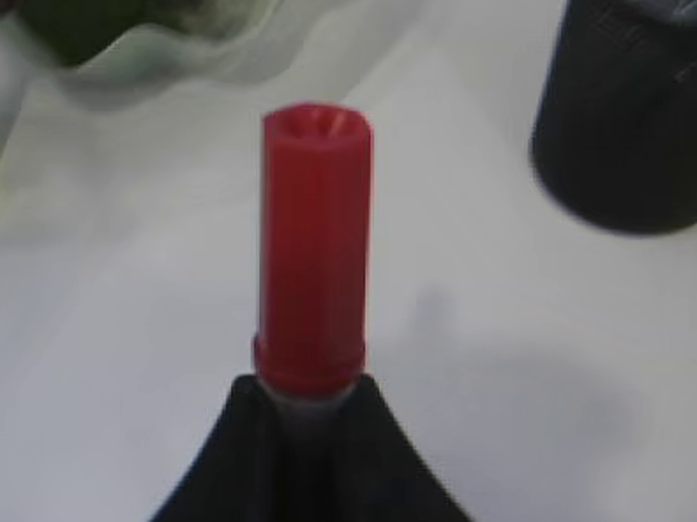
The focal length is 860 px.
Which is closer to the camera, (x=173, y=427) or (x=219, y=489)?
(x=219, y=489)

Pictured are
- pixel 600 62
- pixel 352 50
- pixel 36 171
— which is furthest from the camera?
pixel 352 50

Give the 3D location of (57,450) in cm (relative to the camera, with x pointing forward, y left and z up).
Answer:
(30.4, 10.2, -6.6)

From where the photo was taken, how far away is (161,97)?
39.2 cm

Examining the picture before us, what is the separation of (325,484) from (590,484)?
0.678 ft

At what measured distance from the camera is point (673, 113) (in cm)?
29.1

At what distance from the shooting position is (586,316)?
1.062ft

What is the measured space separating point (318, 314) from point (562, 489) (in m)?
0.216

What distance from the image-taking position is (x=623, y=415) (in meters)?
0.304

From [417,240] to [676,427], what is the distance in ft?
0.371

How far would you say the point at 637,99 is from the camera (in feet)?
0.949

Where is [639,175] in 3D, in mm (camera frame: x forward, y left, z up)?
(320, -105, 31)

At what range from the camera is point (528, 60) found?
393 millimetres

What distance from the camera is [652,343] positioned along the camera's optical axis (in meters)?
0.317

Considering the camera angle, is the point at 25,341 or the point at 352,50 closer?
the point at 25,341

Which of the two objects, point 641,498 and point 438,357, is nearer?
point 641,498

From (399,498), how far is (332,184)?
33 mm

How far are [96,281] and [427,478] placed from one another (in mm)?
273

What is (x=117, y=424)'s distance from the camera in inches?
12.15

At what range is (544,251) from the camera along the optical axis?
1.115 ft

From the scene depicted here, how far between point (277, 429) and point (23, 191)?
29.9 cm

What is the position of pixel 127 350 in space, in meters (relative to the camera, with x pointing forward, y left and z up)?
(0.324, 0.083, -0.033)

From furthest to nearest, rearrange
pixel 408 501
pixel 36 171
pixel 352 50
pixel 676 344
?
1. pixel 352 50
2. pixel 36 171
3. pixel 676 344
4. pixel 408 501
